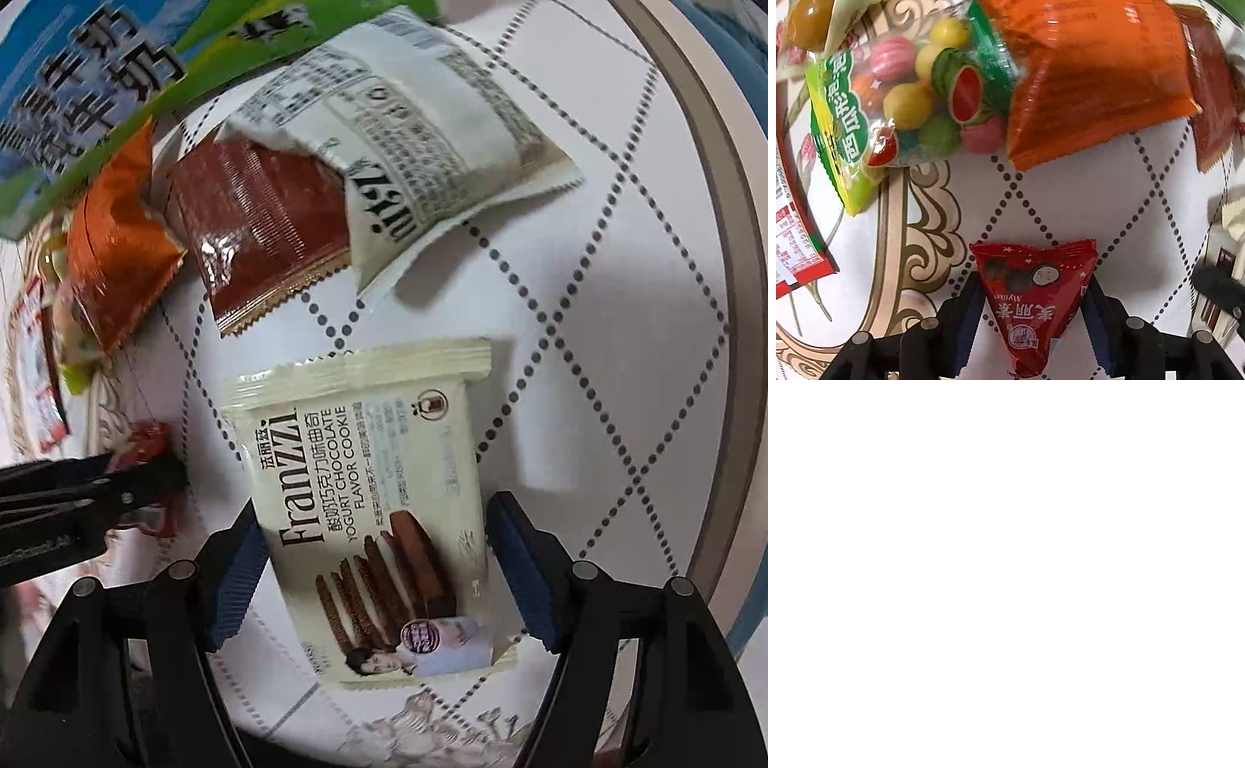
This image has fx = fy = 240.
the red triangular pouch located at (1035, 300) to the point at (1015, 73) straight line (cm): 8.8
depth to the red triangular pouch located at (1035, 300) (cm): 9.2
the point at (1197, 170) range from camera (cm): 10.7
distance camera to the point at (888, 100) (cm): 7.6
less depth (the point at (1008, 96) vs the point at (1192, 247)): point at (1008, 96)
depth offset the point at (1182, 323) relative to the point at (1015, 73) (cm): 4.3
